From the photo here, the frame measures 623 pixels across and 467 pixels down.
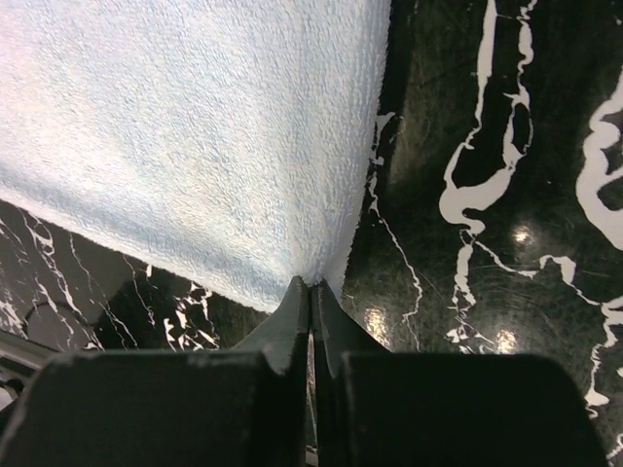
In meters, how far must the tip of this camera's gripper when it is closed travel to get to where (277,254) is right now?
0.020

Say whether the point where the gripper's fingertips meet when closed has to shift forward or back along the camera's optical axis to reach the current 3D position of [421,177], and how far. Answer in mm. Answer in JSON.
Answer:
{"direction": "back", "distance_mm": 18}

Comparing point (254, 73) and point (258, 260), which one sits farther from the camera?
point (258, 260)

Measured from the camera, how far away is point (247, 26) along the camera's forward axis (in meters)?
0.125

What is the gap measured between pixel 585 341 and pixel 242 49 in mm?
157

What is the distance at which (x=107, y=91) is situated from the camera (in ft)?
0.539

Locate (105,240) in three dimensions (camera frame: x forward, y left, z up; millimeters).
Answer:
(210, 116, -2)

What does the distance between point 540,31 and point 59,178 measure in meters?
0.226

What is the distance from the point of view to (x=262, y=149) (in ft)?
0.466

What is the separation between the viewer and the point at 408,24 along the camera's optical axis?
0.364 ft

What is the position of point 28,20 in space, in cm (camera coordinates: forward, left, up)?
(16.7, 12.7, 9.6)

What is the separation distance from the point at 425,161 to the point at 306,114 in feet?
0.142

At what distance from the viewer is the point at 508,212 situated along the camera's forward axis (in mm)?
124

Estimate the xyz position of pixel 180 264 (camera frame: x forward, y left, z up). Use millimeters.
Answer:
(189, 67, -13)

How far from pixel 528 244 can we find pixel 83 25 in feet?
0.625

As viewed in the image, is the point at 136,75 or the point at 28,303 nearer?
the point at 136,75

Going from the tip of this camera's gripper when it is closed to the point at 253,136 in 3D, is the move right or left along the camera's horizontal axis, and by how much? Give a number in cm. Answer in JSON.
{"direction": "left", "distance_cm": 2.1}

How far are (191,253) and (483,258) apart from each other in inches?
5.06

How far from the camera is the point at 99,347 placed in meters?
0.318

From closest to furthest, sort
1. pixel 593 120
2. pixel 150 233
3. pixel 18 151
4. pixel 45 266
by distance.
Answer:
pixel 593 120
pixel 150 233
pixel 18 151
pixel 45 266

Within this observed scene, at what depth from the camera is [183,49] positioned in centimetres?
13.9

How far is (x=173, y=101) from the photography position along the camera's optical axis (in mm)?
151

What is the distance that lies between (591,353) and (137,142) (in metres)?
0.200

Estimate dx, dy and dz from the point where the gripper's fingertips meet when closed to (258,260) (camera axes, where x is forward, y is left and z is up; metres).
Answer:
(0.016, 0.023, 0.010)

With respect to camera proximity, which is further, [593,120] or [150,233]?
[150,233]

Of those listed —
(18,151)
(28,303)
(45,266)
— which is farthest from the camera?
(28,303)

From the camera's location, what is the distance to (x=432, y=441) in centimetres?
3.0
